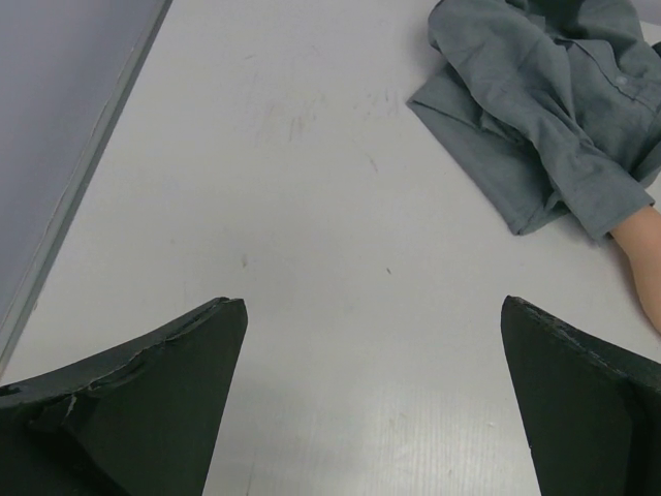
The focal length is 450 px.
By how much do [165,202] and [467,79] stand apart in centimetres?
32.7

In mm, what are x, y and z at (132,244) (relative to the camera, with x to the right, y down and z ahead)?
(-178, -3, 426)

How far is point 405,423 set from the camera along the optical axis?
14.68 inches

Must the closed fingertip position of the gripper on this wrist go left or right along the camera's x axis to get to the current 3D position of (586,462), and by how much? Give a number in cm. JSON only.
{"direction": "right", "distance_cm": 3.8}

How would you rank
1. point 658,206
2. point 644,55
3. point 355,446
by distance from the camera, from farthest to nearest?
point 658,206 → point 644,55 → point 355,446

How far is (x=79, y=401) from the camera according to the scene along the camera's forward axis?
0.072m

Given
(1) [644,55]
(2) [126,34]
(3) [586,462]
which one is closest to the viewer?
(3) [586,462]

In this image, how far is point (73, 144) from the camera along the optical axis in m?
0.470

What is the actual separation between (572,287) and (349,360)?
233 mm

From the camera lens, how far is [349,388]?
383 millimetres

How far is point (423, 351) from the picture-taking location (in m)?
0.396

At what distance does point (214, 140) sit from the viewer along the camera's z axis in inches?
18.53

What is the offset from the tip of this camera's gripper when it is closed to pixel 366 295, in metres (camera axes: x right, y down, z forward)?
(0.020, 0.024, 0.265)

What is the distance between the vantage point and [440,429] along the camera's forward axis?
372 millimetres

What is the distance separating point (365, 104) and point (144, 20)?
0.274 m

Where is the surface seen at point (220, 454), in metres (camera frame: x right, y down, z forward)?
(-0.086, 0.163, 0.361)

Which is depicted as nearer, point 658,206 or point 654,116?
point 654,116

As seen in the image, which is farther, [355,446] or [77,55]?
[77,55]

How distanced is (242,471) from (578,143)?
42.0 centimetres

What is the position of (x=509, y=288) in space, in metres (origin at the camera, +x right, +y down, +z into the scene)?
(0.174, 0.040, 0.420)

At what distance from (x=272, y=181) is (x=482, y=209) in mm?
216

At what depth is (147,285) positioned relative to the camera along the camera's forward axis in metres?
0.411

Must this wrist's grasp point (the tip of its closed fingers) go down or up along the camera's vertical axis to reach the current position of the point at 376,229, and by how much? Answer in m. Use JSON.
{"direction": "up", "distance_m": 0.037}

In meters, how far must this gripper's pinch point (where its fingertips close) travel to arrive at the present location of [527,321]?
0.051

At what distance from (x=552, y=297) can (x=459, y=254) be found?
10.0cm

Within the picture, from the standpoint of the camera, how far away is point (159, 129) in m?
0.472
